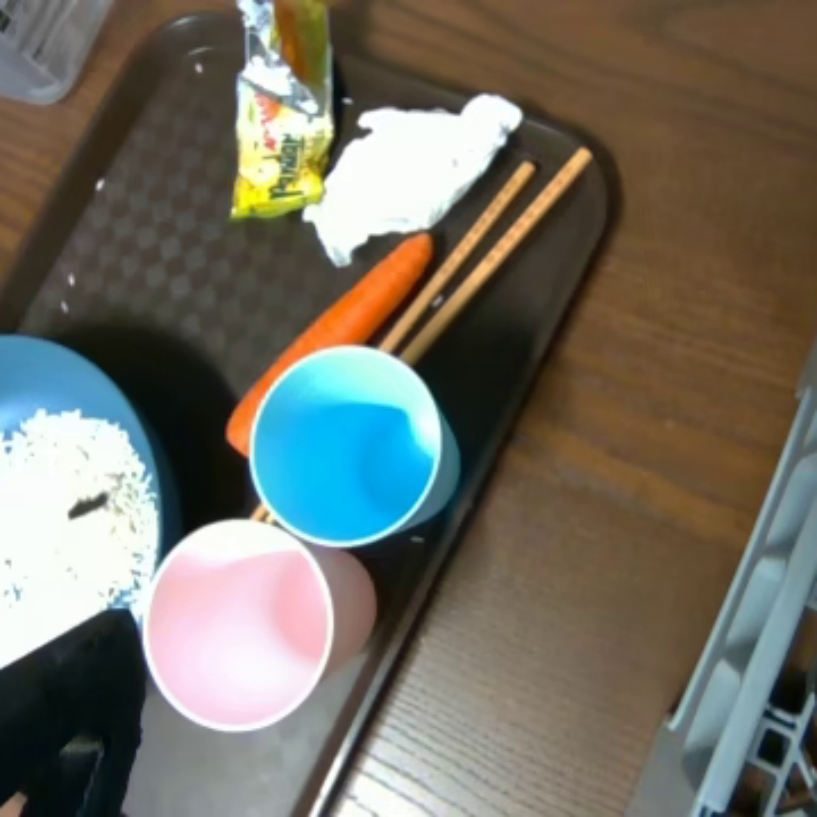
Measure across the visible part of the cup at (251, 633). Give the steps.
Actual size: about 7.4 cm
Edges: (216, 730), (288, 534)
Size in pixels = sqrt((288 - 216)^2 + (730 - 534)^2) = 209 px
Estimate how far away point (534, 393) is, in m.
0.36
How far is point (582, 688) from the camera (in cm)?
32.8
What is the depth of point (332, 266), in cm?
38.7
